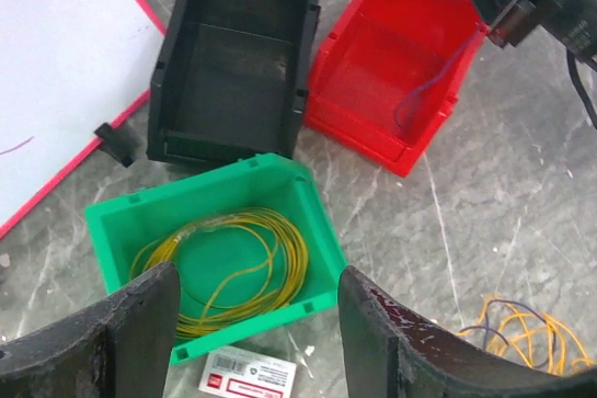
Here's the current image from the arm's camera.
Suppose the image is cut down the middle and the two halves trade places. Would the part of the glossy plastic green bin located at (131, 219) then sit in the right-hand half?
Answer: Yes.
Counting pixel columns from the left edge, does the glossy plastic green bin located at (131, 219) come after the middle column?
Answer: No.
